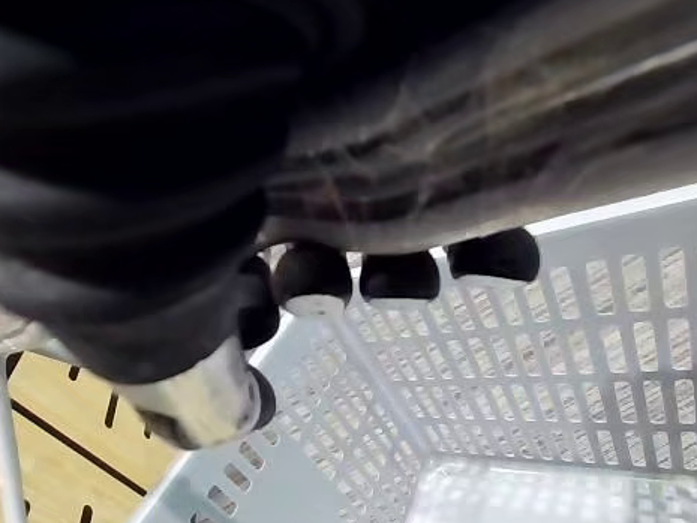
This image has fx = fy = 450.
Question: Is point (47, 195) further away from the camera than point (305, 159)? Answer yes or no.
Answer: no

Question: I'd like the distance from the camera to point (360, 460).
Answer: 31.5 centimeters

Question: Estimate, in the real 3D scene, the distance from point (591, 342) to point (305, 159).
Answer: 24.7 centimeters

Question: Which one's nearer, point (591, 342) or point (483, 468)?
Answer: point (591, 342)

Question: Where along the depth axis is point (502, 376), counting from the camera?
Answer: 30.8 centimeters

Question: So how far away from us is point (345, 116) in this picture?
Answer: 7.0 centimeters

